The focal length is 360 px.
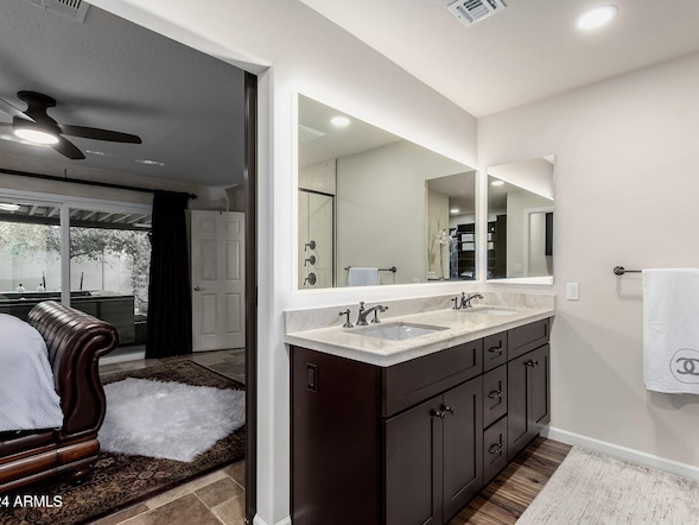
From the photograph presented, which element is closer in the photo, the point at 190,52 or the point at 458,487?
the point at 458,487

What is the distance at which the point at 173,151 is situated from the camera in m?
3.97

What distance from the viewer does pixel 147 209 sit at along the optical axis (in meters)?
5.00

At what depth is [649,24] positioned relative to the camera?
1833mm

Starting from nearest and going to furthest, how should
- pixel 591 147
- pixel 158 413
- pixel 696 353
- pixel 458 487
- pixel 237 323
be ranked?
pixel 458 487 → pixel 696 353 → pixel 591 147 → pixel 158 413 → pixel 237 323

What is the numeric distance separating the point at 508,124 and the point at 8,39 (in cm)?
325

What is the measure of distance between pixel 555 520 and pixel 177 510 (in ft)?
6.05

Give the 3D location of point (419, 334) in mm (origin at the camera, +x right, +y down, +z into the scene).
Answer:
(387, 396, 2002)

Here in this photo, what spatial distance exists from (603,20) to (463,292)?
1.78 meters

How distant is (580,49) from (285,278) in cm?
210

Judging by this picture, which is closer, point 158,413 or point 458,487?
point 458,487

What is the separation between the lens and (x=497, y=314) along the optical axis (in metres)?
2.56

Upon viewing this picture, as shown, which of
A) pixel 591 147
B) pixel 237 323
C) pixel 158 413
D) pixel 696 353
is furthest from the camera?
pixel 237 323

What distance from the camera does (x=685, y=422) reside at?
6.84 ft

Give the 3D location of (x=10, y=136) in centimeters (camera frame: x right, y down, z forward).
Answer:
(-310, -115, 337)

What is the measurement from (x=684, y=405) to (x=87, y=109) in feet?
15.3

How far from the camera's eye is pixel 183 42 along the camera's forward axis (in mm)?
1382

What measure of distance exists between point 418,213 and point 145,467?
2.36m

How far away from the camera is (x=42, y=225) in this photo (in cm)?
432

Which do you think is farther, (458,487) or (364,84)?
(364,84)

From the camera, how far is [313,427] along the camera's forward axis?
60.6 inches

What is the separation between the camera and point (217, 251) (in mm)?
5272

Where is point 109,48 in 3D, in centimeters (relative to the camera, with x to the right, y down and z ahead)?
(-137, -122, 210)
